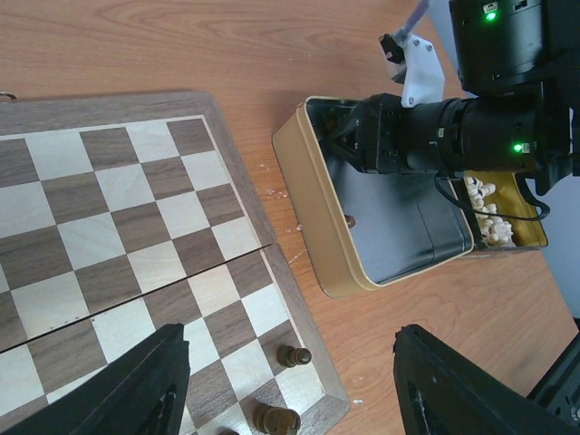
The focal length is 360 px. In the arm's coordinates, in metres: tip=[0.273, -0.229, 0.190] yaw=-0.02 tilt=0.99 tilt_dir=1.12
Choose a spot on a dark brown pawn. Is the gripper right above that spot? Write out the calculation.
Dark brown pawn: at (291, 357)
Going straight down, the gripper lands at: (154, 364)
Offset right in the picture ≈ 0.087 m
Offset up in the picture ≈ 0.007 m
Picture right, in the arm's axes = (cos(yaw), sin(yaw)) = (cos(-0.02), sin(-0.02)) = (1.000, -0.020)
Picture up, in the arm's axes = (-sin(yaw), cos(yaw)) = (0.020, 1.000)
Move = offset right × picture right + offset up × picture up = 0.087 × (1.000, -0.020) + 0.007 × (0.020, 1.000) = (0.087, 0.005) m
Goal = tip + move = (0.273, -0.229) + (0.087, 0.005) = (0.360, -0.224) m
Distance to move = √(0.087² + 0.005²) = 0.087 m
Lined up (within 0.02 m)? 0.087 ≥ 0.02, so no
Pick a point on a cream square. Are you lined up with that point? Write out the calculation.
Cream square: at (49, 304)
Going straight down, the gripper lands at: (154, 364)
Offset right in the picture ≈ -0.063 m
Offset up in the picture ≈ 0.030 m
Picture right, in the arm's axes = (cos(yaw), sin(yaw)) = (cos(-0.02), sin(-0.02)) = (1.000, -0.020)
Picture up, in the arm's axes = (-sin(yaw), cos(yaw)) = (0.020, 1.000)
Move = offset right × picture right + offset up × picture up = -0.063 × (1.000, -0.020) + 0.030 × (0.020, 1.000) = (-0.062, 0.031) m
Goal = tip + move = (0.273, -0.229) + (-0.062, 0.031) = (0.211, -0.198) m
Distance to move = √((-0.062)² + 0.031²) = 0.069 m
Lined up (within 0.02 m)? 0.069 ≥ 0.02, so no
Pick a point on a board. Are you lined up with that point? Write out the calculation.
Board: at (136, 230)
Going straight down, the gripper lands at: (154, 364)
Offset right in the picture ≈ -0.025 m
Offset up in the picture ≈ 0.082 m
Picture right, in the arm's axes = (cos(yaw), sin(yaw)) = (cos(-0.02), sin(-0.02)) = (1.000, -0.020)
Picture up, in the arm's axes = (-sin(yaw), cos(yaw)) = (0.020, 1.000)
Move = offset right × picture right + offset up × picture up = -0.025 × (1.000, -0.020) + 0.082 × (0.020, 1.000) = (-0.023, 0.083) m
Goal = tip + move = (0.273, -0.229) + (-0.023, 0.083) = (0.250, -0.146) m
Distance to move = √((-0.023)² + 0.083²) = 0.086 m
Lined up (within 0.02 m)? 0.086 ≥ 0.02, so no
